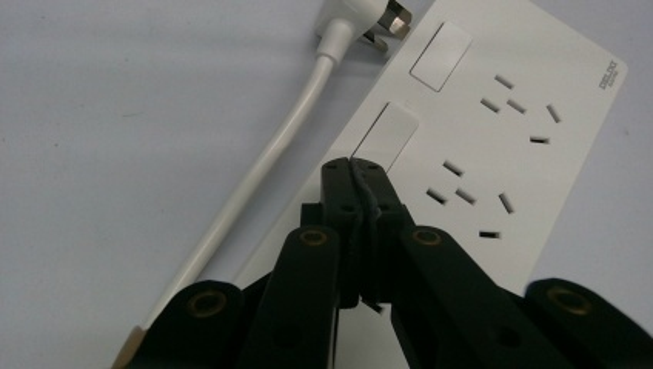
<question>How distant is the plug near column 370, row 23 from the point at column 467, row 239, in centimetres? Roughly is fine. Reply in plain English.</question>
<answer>The 3D distance between the point at column 467, row 239 and the plug near column 370, row 23 comes to 9 cm.</answer>
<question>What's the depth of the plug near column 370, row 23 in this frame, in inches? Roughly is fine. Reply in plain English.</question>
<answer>Looking through the camera, the plug near column 370, row 23 is about 5 in away.</answer>
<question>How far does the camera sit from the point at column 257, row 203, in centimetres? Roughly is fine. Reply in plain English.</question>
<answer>The depth of the point at column 257, row 203 is 14 cm.</answer>
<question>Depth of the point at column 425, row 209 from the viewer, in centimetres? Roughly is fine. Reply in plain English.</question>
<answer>Looking through the camera, the point at column 425, row 209 is about 12 cm away.</answer>
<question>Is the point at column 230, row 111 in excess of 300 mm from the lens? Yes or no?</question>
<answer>no</answer>
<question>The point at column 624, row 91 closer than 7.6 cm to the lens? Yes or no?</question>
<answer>no</answer>
